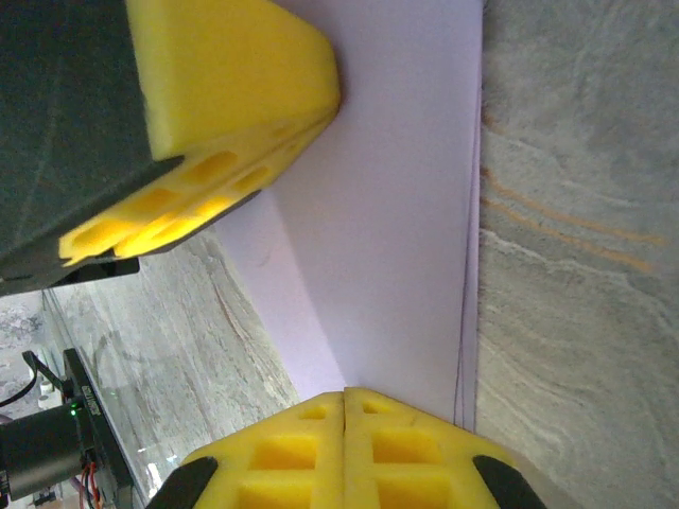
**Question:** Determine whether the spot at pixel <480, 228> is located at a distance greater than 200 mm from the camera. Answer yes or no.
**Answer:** no

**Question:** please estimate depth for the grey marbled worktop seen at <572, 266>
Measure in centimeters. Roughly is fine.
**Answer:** I'd estimate 6 cm.

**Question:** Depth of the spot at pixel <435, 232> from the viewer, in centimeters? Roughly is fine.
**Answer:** That's 8 cm.

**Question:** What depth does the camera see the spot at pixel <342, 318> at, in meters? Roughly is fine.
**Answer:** 0.10 m.

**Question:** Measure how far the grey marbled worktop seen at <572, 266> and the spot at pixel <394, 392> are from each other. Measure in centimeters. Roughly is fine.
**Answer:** About 5 cm, straight-line.

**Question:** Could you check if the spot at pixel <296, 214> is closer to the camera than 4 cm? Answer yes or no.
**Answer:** no

